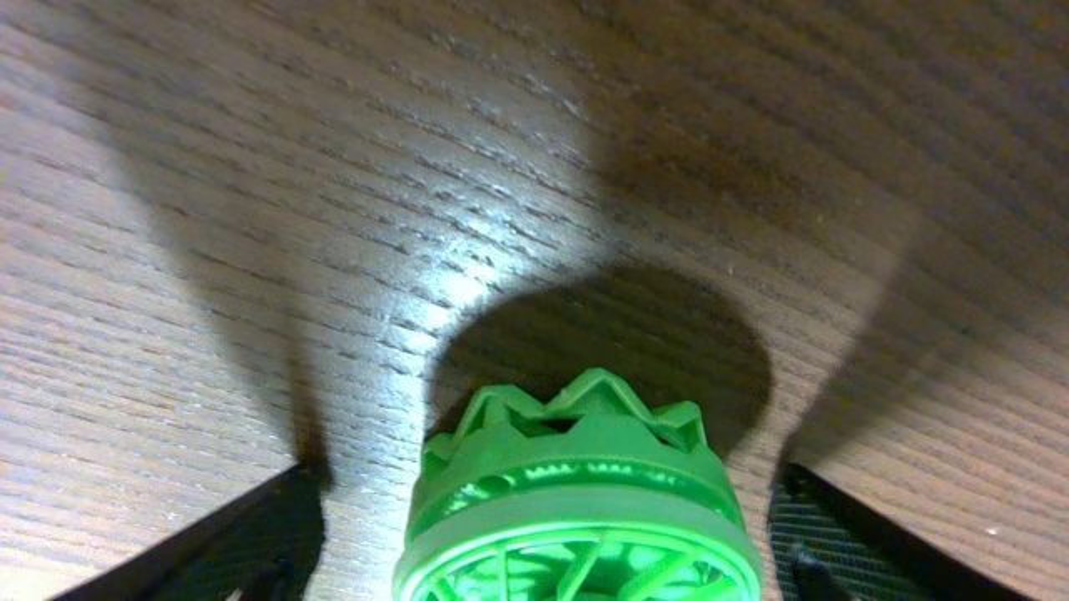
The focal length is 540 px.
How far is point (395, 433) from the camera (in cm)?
8.8
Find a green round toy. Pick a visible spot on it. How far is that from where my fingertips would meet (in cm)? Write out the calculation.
Where the fingertips would meet: pixel (532, 493), depth ≈ 9.5 cm
Green round toy: pixel (577, 503), depth ≈ 6.2 cm
Ahead = object depth - fingertip depth = 6.2 - 9.5 = -3.3 cm
Right of the fingertips ≈ 0.5 cm
Down from the fingertips ≈ -1.1 cm
Distance = √(ahead² + right² + down²) = √((-3.3)² + 0.5² + (-1.1)²) = 3.5 cm
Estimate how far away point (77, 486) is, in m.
0.097
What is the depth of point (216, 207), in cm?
6.2
